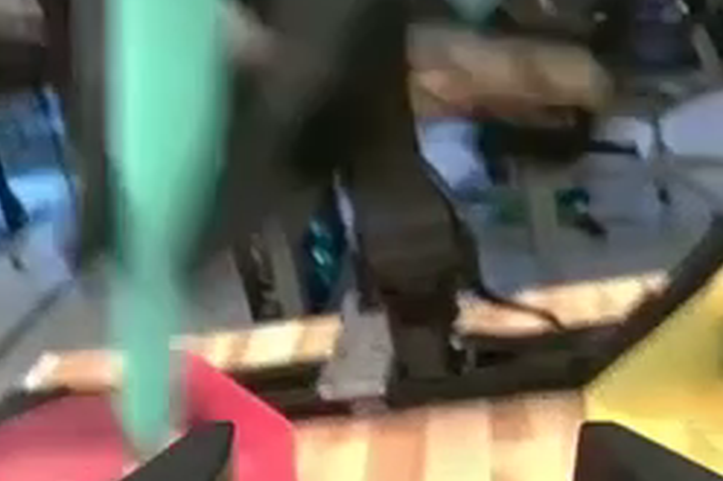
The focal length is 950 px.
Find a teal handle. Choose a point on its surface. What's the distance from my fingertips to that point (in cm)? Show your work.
Where the fingertips would meet: pixel (406, 465), depth ≈ 11.0 cm
Teal handle: pixel (155, 135), depth ≈ 16.1 cm
Forward = object depth − fingertip depth = 16.1 − 11.0 = 5.1 cm
Right of the fingertips ≈ -3.8 cm
Down from the fingertips ≈ -4.7 cm
Distance = √(forward² + right² + down²) = √(5.1² + (-3.8)² + (-4.7)²) = 7.9 cm
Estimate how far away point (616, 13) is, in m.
0.219
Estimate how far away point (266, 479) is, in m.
0.576
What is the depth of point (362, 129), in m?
0.212
